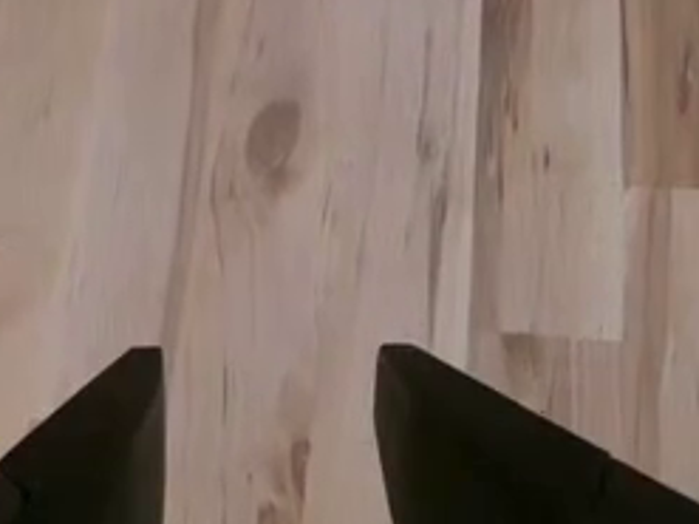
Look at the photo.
- distance from camera to the point at 284,307? Roughly is fine.
- Close to 293 millimetres.
- distance from camera to the point at 584,485? Roughly is fine.
- Close to 74 millimetres.
- distance from camera to the point at 335,199? Roughly is fine.
- Close to 304 millimetres.
- distance from camera to the point at 638,502? Roughly is fine.
- Close to 72 millimetres.
- distance from camera to the point at 332,474? Roughly is fine.
- Close to 278 millimetres.
- distance from camera to the point at 267,160? Roughly is fine.
- Close to 308 millimetres.
- Is the point at 329,477 less than 500 millimetres away from where the picture was taken?
- yes
- In the actual world, the point at 332,474 is how far from the point at 638,502? Roughly is fine.
- Estimated: 213 millimetres.
